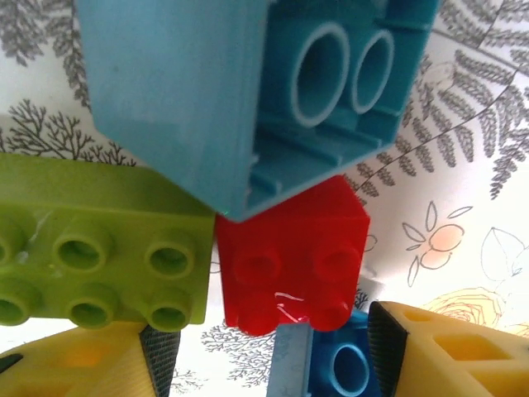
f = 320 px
Suppose the frame were flipped horizontally; would the red lego at x=291, y=260 then be rightward of the green lego at x=105, y=243? Return JSON.
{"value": "no"}
Suppose someone exchanges the positions of the green lego at x=105, y=243 and the red lego at x=291, y=260; where would the red lego at x=291, y=260 sit relative to the green lego at x=105, y=243 in the photo, left or right? Return JSON.
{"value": "left"}
